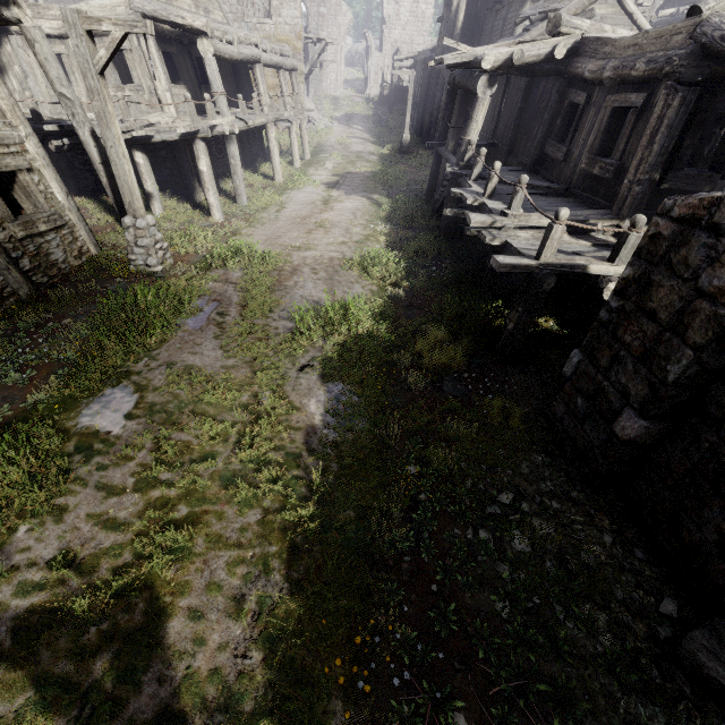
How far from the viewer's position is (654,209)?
7.34 meters

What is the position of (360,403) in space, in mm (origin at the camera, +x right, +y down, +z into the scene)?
(-26, 623, 5465)

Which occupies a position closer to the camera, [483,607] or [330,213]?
[483,607]

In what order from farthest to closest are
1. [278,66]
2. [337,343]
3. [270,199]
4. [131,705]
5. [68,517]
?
[278,66] → [270,199] → [337,343] → [68,517] → [131,705]

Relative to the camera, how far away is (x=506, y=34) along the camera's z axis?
19.9m

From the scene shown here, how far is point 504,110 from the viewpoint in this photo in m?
13.8

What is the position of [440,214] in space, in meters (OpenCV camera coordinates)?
(3.04, -5.79, 14.19)

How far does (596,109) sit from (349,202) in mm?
8839

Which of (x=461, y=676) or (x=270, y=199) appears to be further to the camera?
(x=270, y=199)

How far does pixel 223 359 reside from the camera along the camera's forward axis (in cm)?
616

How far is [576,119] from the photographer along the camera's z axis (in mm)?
9047

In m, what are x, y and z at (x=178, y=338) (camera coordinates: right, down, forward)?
(-3.32, -0.44, 6.55)

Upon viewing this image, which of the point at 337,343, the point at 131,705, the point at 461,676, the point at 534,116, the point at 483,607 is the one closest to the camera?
the point at 131,705

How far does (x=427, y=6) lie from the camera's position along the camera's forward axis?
44031 millimetres

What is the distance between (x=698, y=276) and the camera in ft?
10.7

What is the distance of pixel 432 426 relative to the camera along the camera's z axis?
525 centimetres

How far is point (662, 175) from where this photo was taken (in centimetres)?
702

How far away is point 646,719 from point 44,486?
239 inches

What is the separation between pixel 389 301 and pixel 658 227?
17.4 feet

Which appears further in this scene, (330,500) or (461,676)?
(330,500)

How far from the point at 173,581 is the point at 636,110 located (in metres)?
10.5

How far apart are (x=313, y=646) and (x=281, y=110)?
22.5 metres

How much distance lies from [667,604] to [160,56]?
18.3 meters
